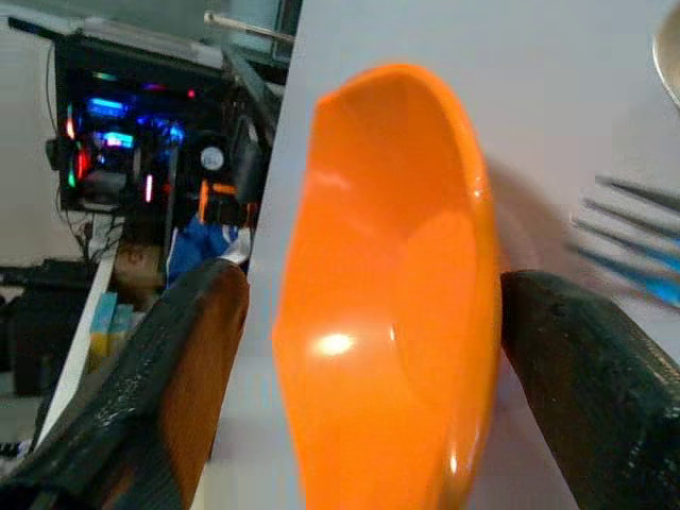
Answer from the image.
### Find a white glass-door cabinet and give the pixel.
This photo doesn't show any white glass-door cabinet.

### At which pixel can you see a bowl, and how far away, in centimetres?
(393,298), 20.5 centimeters

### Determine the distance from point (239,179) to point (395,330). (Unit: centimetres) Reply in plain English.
Around 50.3 centimeters, point to point.

